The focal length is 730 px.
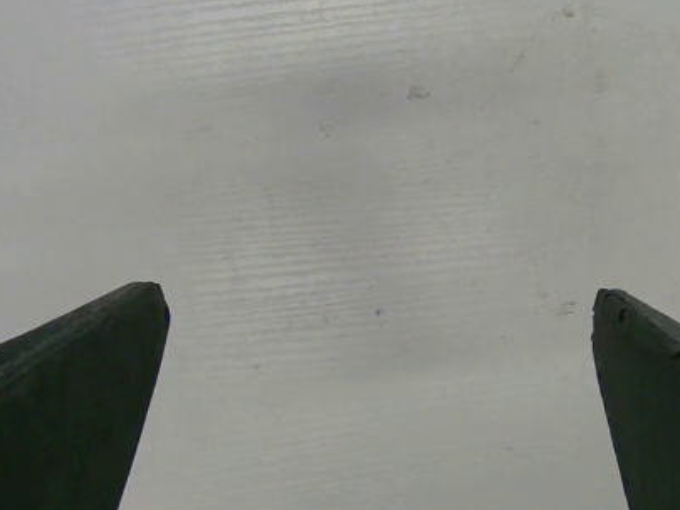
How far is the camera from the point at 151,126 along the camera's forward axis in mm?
304

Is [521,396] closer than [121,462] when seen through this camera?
No

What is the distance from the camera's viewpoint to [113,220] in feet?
1.033

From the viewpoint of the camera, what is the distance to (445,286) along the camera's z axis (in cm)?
32.6

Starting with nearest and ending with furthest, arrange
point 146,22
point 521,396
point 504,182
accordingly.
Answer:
point 146,22
point 504,182
point 521,396

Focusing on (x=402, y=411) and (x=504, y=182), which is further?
(x=402, y=411)

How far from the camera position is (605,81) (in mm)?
301

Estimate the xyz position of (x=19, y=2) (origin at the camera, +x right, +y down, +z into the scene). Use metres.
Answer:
(-0.125, -0.099, 0.290)

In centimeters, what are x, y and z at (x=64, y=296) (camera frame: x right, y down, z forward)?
(-11.7, 1.7, 32.4)

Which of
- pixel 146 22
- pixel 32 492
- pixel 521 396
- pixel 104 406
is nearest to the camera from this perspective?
pixel 32 492

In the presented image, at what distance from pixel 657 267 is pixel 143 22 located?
0.813 ft

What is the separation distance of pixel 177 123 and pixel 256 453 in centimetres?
15.6

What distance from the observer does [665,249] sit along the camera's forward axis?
323mm

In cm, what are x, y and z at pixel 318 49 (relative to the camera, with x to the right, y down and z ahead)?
(-0.8, -8.4, 29.6)

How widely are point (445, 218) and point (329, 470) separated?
0.132 m

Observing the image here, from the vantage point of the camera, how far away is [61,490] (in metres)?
0.111

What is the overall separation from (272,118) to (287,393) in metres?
0.125

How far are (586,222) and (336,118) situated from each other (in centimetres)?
12.1

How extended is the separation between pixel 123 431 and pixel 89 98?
20.3 cm

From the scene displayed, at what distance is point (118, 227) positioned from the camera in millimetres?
316

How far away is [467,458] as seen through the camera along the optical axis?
35.1 centimetres

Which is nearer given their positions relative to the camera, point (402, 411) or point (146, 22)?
point (146, 22)

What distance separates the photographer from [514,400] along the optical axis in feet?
1.123
